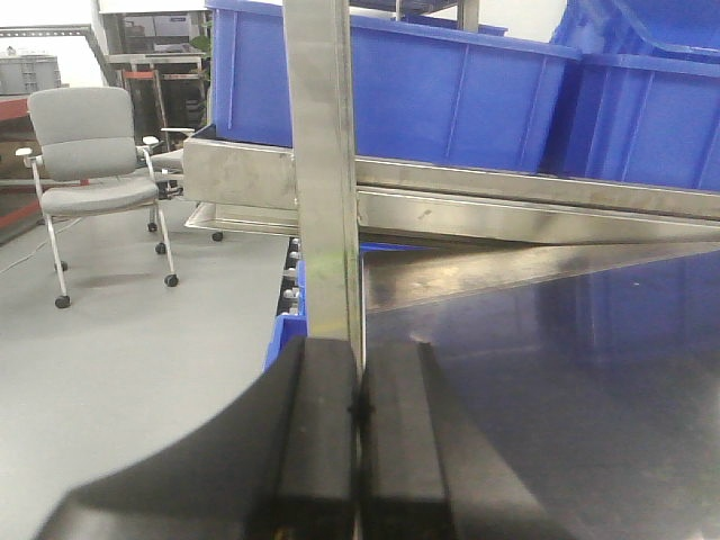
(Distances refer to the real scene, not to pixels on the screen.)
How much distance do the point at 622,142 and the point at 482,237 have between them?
0.22 m

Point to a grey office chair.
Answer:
[96, 168]

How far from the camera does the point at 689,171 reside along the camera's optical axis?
0.69m

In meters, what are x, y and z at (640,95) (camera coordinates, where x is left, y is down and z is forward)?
(-0.344, -0.176, 0.655)

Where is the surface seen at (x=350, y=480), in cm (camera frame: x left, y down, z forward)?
(0.0, 3.2, 7.6)

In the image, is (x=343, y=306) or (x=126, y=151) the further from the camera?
(x=126, y=151)

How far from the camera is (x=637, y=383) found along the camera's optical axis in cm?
36.1

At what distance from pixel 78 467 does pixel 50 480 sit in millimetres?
70

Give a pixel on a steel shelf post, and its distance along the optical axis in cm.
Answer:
[323, 168], 55.6 cm

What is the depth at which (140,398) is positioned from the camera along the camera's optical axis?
1791mm

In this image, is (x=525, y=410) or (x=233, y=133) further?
(x=233, y=133)

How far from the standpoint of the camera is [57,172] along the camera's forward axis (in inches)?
102.26

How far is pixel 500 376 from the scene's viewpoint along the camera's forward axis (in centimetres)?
37.3

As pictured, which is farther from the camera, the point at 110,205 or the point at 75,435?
the point at 110,205

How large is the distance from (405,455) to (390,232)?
0.57 metres

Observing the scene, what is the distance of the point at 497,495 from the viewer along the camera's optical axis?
0.229 feet

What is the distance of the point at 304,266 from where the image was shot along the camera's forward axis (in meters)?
0.57

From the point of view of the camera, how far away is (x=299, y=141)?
21.60 inches

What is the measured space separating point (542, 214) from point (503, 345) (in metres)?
0.26
